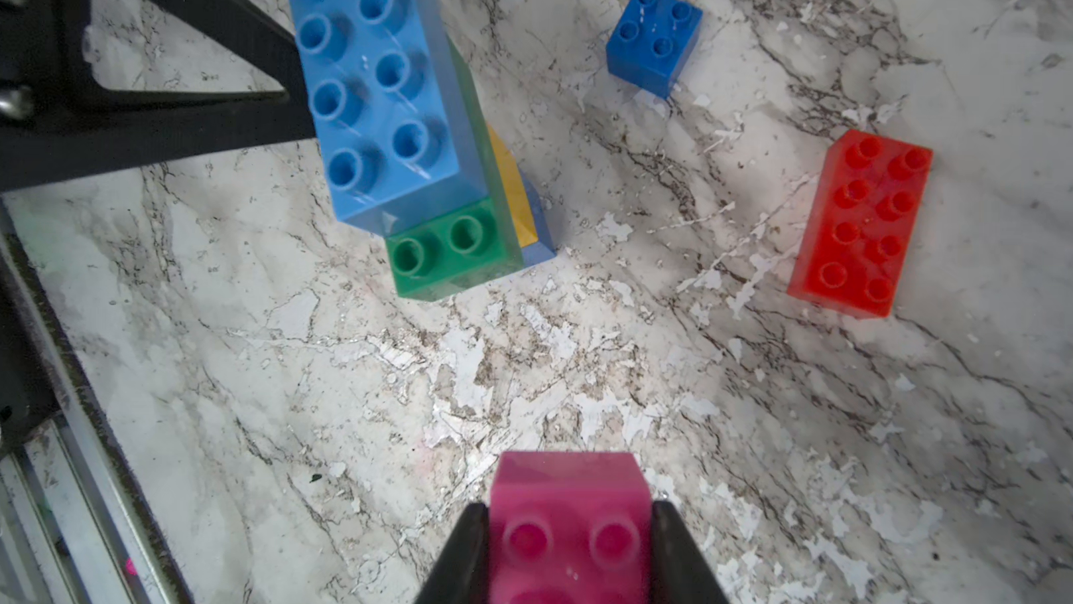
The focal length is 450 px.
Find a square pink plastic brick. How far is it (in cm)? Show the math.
Location: (569, 503)
Edges: (489, 556), (649, 558)
Size in the image = √((649 − 489)² + (558 − 556)²) = 160 px
True size ≈ 2.9 cm
Distance = focal length × true size ÷ size in the image = 450 × 2.9 ÷ 160 = 8.2 cm
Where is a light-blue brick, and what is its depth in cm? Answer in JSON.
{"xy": [388, 107], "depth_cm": 10.2}
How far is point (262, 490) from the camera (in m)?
0.22
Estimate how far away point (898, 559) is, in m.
0.17
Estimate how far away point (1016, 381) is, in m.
0.17
